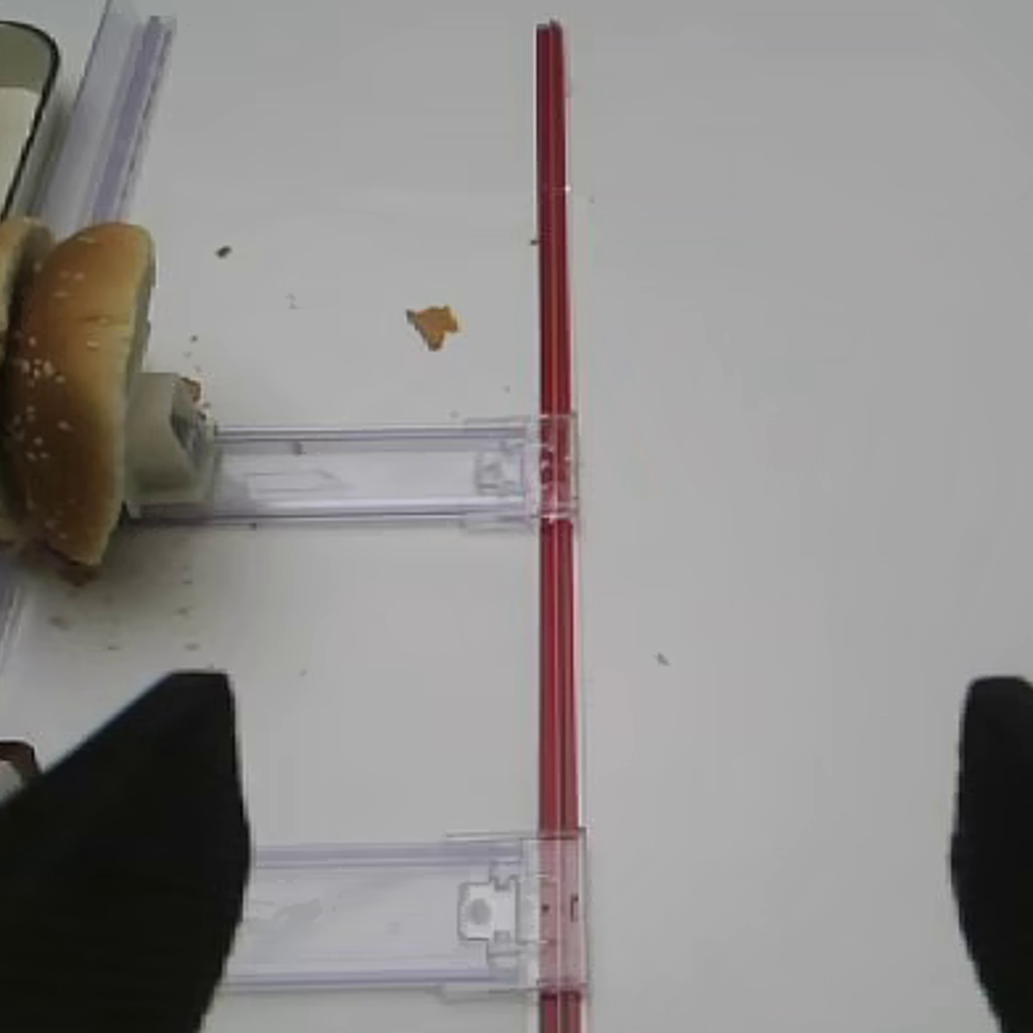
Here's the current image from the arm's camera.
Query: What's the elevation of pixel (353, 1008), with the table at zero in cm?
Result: 0.0 centimeters
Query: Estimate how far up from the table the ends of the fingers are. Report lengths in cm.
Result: 22.1 centimeters
